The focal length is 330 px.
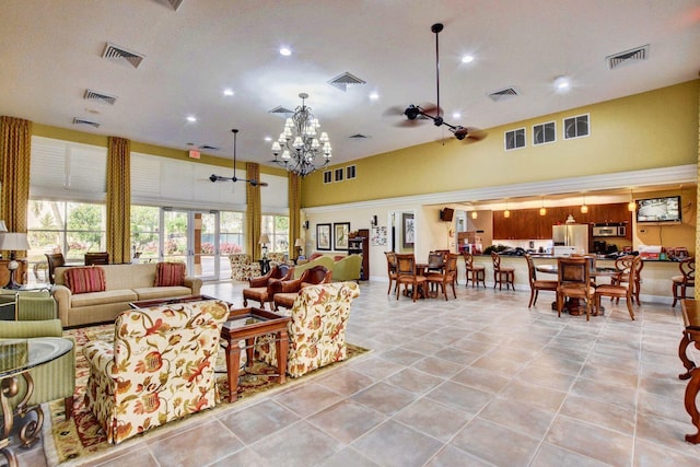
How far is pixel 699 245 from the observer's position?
545 centimetres

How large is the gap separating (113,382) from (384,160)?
955 cm

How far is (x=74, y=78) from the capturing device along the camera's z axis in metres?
5.53

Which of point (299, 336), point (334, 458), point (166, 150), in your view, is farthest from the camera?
point (166, 150)

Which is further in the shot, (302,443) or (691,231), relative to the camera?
(691,231)

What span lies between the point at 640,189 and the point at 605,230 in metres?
3.25

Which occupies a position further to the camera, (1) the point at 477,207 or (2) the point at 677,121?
(1) the point at 477,207

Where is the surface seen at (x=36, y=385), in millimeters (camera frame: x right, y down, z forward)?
(-2068, 1003, 2211)

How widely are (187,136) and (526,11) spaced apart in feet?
25.9

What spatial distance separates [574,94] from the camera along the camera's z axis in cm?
634

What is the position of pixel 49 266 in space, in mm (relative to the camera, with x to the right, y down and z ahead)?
(-6274, 686, 7000)

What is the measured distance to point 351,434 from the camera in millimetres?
2287

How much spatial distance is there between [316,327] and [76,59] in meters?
5.36

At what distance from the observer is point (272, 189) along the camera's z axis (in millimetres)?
12344

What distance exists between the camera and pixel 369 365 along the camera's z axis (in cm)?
350

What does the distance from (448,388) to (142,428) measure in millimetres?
2386

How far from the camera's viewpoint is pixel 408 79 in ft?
18.3

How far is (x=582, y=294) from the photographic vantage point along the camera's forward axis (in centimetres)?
535

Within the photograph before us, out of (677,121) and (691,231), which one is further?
(691,231)

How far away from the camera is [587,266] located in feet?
17.7

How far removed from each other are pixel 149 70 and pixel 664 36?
7395mm

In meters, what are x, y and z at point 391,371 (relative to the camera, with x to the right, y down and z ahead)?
(0.41, 1.38, 3.35)

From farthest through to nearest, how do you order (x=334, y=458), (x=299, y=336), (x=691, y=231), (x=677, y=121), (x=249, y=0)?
(x=691, y=231)
(x=677, y=121)
(x=249, y=0)
(x=299, y=336)
(x=334, y=458)
